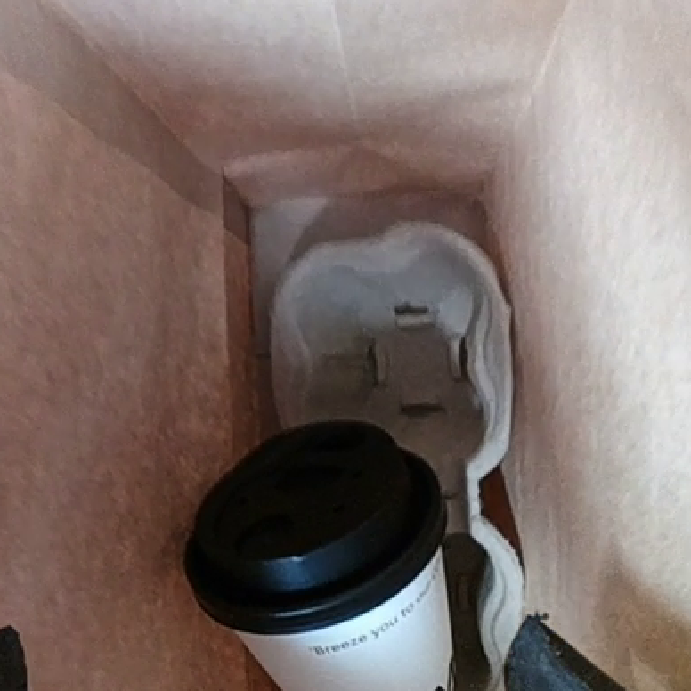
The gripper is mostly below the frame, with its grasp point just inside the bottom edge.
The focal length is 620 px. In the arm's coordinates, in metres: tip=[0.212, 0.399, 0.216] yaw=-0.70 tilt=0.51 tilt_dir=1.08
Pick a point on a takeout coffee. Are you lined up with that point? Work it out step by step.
Takeout coffee: at (330, 597)
Going straight down, the gripper lands at: (295, 557)
Offset right in the image ≈ 0.010 m
Offset up in the image ≈ -0.011 m
Image right, in the arm's axes = (cos(yaw), sin(yaw)) = (cos(-0.70), sin(-0.70)) = (0.765, -0.644)
Image up, in the arm's axes = (-sin(yaw), cos(yaw)) = (0.644, 0.765)
Move = offset right · image right + offset up · image up = 0.010 · (0.765, -0.644) + (-0.011) · (0.644, 0.765) = (0.001, -0.015) m
Goal = tip + move = (0.212, 0.399) + (0.001, -0.015) = (0.213, 0.384) m
Distance to move = √(0.001² + (-0.015)²) = 0.015 m
Lined up (within 0.02 m)? 0.015 < 0.02, so yes
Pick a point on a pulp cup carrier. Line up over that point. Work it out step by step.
Pulp cup carrier: at (392, 355)
Going straight down, the gripper lands at: (295, 557)
Offset right in the image ≈ 0.036 m
Offset up in the image ≈ 0.060 m
Image right, in the arm's axes = (cos(yaw), sin(yaw)) = (cos(-0.70), sin(-0.70)) = (0.765, -0.644)
Image up, in the arm's axes = (-sin(yaw), cos(yaw)) = (0.644, 0.765)
Move = offset right · image right + offset up · image up = 0.036 · (0.765, -0.644) + 0.060 · (0.644, 0.765) = (0.066, 0.023) m
Goal = tip + move = (0.212, 0.399) + (0.066, 0.023) = (0.278, 0.422) m
Distance to move = √(0.066² + 0.023²) = 0.070 m
Already lined up (within 0.02 m)? 0.070 ≥ 0.02, so no
